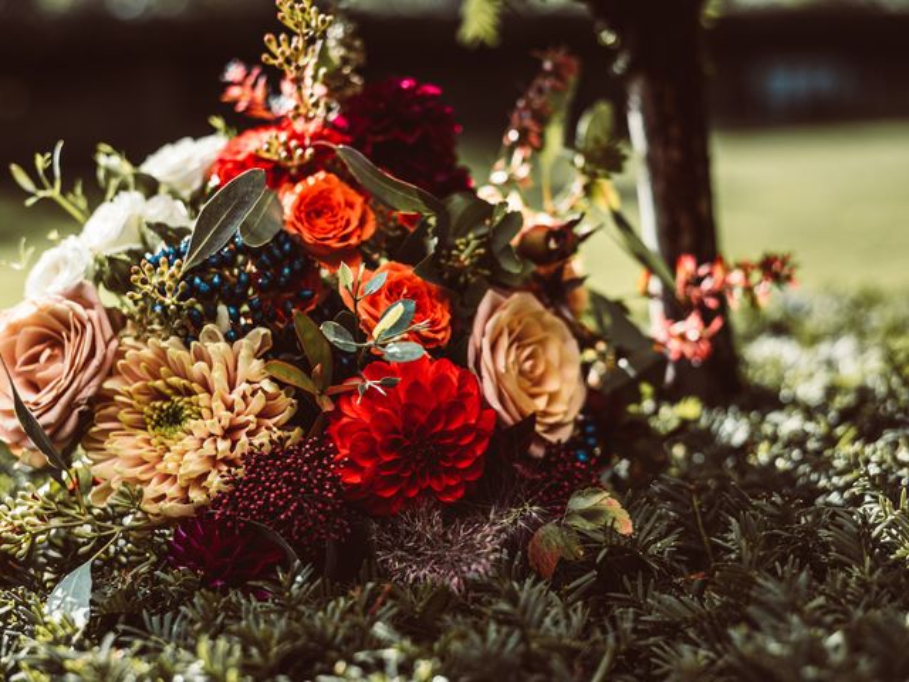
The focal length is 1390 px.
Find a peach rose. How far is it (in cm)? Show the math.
Pixel: (527, 365)
Edges: (492, 290), (563, 439)
Span in pixels = √((563 - 492)² + (439 - 290)²) = 165 px
Actual span ≈ 8.1 cm
Distance = focal length × actual span / span in pixels = 1390 × 8.1 / 165 = 68.2 cm
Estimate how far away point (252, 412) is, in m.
0.63
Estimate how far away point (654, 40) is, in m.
0.90
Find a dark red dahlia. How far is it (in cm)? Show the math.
Pixel: (412, 435)
Edges: (344, 482), (479, 390)
Span in pixels = √((479 - 344)² + (482 - 390)²) = 163 px
Actual span ≈ 7.5 cm
Distance = focal length × actual span / span in pixels = 1390 × 7.5 / 163 = 64.0 cm
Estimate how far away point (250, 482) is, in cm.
61.7
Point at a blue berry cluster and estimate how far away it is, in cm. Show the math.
Pixel: (246, 284)
Edges: (152, 264), (318, 279)
Span in pixels = √((318 - 152)² + (279 - 264)²) = 167 px
Actual span ≈ 8.0 cm
Distance = focal length × actual span / span in pixels = 1390 × 8.0 / 167 = 66.6 cm
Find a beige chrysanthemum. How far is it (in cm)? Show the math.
Pixel: (183, 417)
Edges: (93, 493), (269, 345)
Span in pixels = √((269 - 93)² + (493 - 345)²) = 230 px
Actual span ≈ 10.5 cm
Distance = focal length × actual span / span in pixels = 1390 × 10.5 / 230 = 63.5 cm
